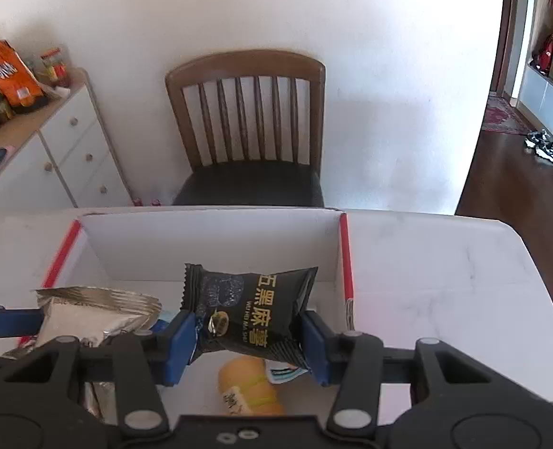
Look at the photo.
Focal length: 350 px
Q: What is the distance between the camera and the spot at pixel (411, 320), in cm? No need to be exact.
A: Roughly 36 centimetres.
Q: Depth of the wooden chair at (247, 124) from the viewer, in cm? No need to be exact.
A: Estimated at 108 centimetres.
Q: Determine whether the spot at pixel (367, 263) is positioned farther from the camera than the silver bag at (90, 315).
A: Yes.
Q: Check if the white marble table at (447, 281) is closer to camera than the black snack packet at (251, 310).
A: No.
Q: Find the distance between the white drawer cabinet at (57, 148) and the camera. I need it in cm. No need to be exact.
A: Looks like 84 centimetres.
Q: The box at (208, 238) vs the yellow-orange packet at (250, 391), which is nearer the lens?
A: The yellow-orange packet is nearer the lens.
